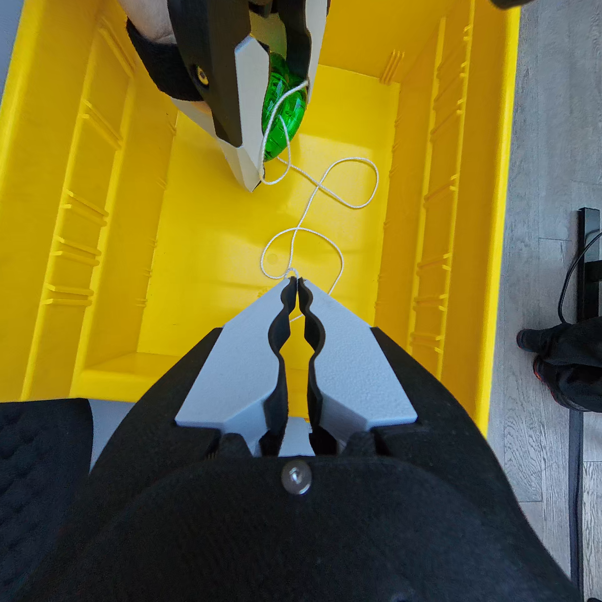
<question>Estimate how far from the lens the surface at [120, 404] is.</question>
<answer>About 18.7 cm</answer>
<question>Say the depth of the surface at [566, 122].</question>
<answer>About 114.3 cm</answer>
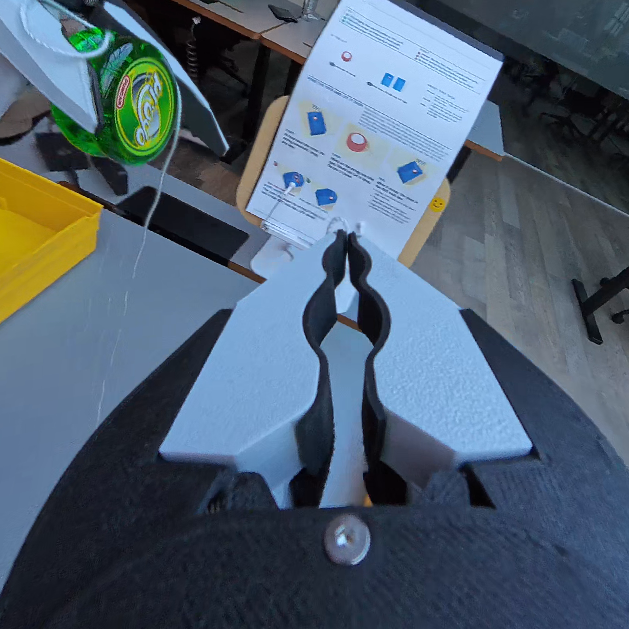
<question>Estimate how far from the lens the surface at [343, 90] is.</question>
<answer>About 58.1 cm</answer>
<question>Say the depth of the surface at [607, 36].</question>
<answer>About 284.8 cm</answer>
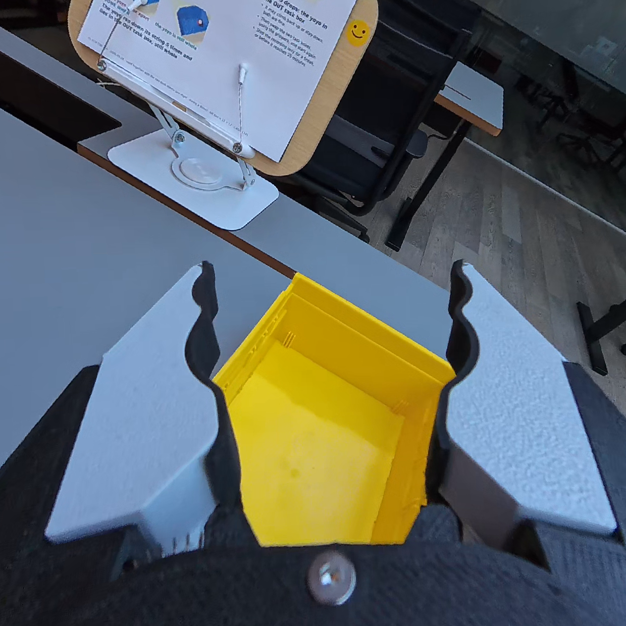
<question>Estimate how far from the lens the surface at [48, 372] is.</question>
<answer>About 38.9 cm</answer>
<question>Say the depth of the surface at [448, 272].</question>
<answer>About 214.3 cm</answer>
